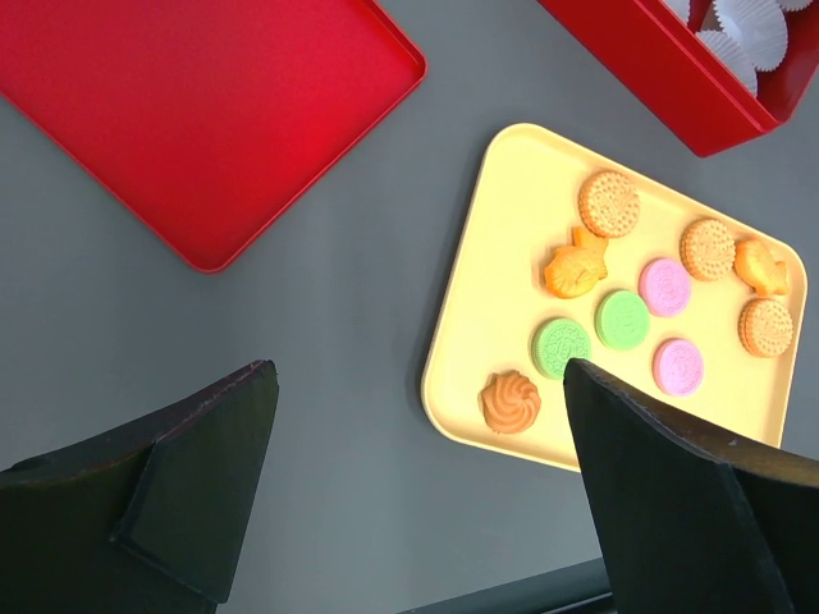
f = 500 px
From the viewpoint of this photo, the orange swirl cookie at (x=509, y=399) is 33 cm away.
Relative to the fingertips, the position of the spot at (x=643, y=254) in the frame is higher.
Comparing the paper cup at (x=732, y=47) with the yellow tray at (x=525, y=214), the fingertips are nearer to the yellow tray.
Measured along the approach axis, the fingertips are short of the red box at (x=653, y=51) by 28 cm.
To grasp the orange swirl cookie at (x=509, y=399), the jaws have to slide right.
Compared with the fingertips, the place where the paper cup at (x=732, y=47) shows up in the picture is higher.
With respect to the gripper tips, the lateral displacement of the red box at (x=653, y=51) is 16 cm to the right.
